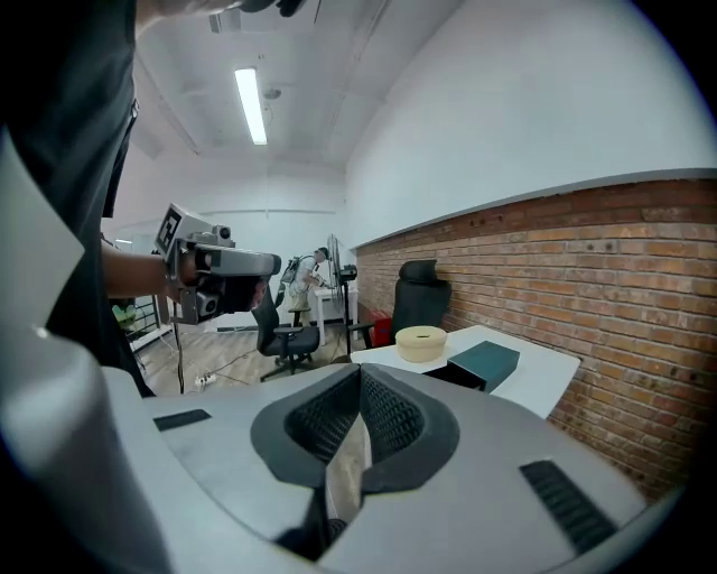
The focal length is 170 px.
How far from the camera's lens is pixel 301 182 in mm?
2890

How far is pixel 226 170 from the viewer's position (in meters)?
2.371

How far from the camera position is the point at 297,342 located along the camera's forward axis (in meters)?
1.465

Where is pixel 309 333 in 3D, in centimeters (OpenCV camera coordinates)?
(-52.3, 53.5, 167.6)

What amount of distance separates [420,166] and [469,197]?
0.569 m

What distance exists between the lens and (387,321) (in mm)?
1849

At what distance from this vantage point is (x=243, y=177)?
250.7 cm

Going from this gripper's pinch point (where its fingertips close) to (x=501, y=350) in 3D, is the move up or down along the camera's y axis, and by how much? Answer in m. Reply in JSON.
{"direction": "down", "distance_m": 0.193}

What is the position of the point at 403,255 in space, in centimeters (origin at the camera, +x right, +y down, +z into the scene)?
(45.4, -28.0, 171.7)

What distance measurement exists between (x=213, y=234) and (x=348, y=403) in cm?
26.6

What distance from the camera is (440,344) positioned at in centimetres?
61.1

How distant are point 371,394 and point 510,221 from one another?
1073 mm

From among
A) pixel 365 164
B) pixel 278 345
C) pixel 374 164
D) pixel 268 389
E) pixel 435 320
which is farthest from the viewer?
pixel 365 164

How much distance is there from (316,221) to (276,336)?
2.269 m

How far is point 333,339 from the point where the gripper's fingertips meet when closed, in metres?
2.655

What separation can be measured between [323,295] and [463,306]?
5.895ft

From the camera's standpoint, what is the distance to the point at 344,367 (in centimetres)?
10.0

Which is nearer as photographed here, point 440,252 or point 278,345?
point 440,252

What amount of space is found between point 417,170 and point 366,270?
1.767 metres

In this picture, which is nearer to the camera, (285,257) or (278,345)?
(278,345)

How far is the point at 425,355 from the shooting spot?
603 millimetres

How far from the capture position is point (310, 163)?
2.898 meters

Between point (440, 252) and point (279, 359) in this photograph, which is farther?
point (279, 359)

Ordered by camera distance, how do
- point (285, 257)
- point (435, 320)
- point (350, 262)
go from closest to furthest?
point (435, 320), point (285, 257), point (350, 262)

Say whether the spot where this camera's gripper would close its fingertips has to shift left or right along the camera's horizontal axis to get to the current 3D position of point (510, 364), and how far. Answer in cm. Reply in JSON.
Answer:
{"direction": "right", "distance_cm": 49.2}

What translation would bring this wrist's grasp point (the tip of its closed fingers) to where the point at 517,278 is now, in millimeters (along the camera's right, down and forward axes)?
(819, -70, 586)

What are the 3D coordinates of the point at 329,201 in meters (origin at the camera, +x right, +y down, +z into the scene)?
(-0.593, -1.584, 3.110)
